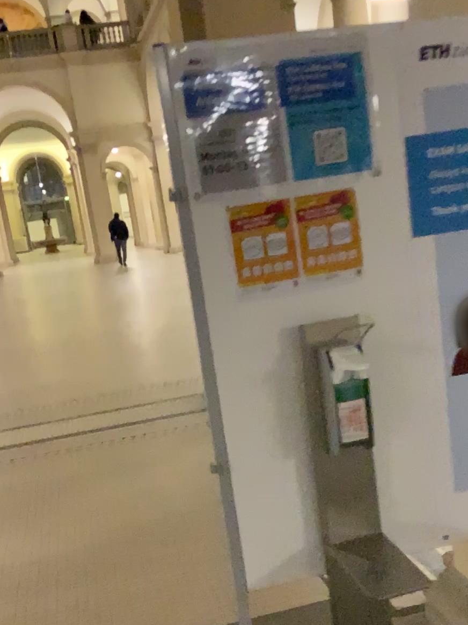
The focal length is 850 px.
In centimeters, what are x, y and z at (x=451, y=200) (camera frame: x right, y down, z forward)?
(48, -25, 190)

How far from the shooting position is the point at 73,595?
372 cm

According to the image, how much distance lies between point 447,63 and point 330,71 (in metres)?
0.26

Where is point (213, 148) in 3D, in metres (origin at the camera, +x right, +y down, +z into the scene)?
(-0.04, -0.34, 1.79)

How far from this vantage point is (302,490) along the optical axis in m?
1.93

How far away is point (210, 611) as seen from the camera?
11.2 ft

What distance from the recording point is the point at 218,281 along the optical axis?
5.97 ft

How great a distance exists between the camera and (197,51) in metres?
1.77

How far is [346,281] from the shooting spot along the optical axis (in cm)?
189

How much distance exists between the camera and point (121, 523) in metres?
4.58

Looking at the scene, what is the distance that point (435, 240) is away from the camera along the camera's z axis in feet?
6.25

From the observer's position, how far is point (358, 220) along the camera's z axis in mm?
1876

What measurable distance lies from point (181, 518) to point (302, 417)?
2.82 metres

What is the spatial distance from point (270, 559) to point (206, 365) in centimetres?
48

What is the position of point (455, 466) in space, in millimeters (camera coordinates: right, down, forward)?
(526, 364, 1981)
